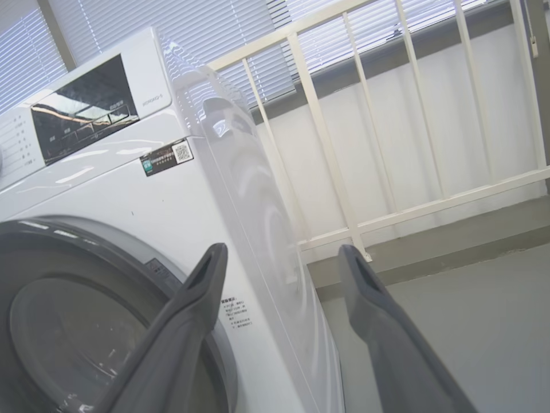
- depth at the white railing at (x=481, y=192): 104.3 cm
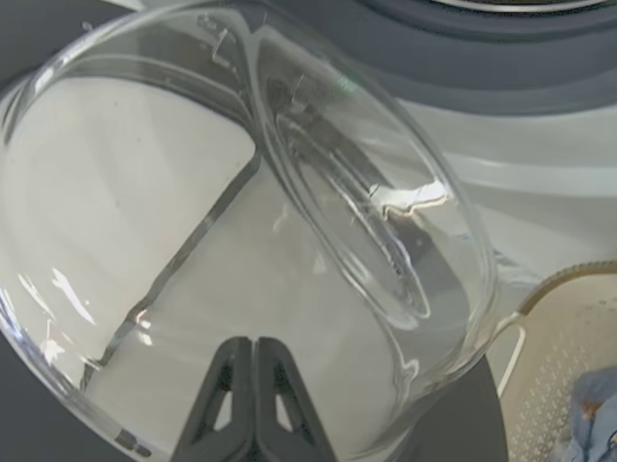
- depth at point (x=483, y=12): 45.9 cm
